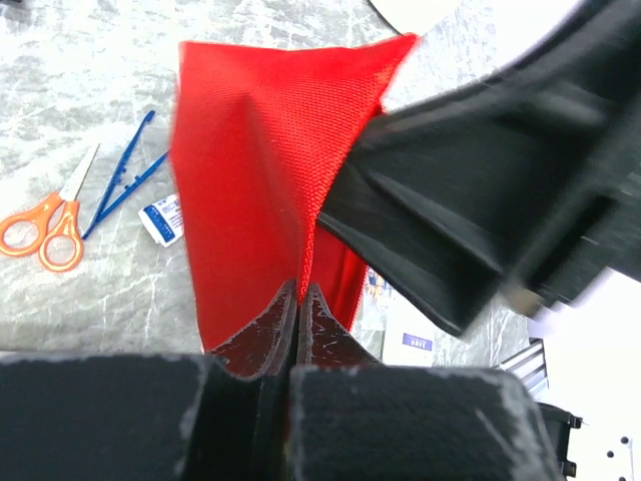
Which one is more distant from the lens: pixel column 352, row 213 or pixel column 99, row 280? Answer: pixel column 99, row 280
Could you estimate how far pixel column 551, row 87 is from the camera? Measure in inches. Just the number. Answer: 3.5
Is pixel column 404, row 451 farther from the camera than pixel column 461, row 39, or is it the other way around? Answer: pixel column 461, row 39
I'm wondering how far pixel column 404, row 451 is from pixel column 352, row 213. Measure in inches. Just the number. Answer: 4.0
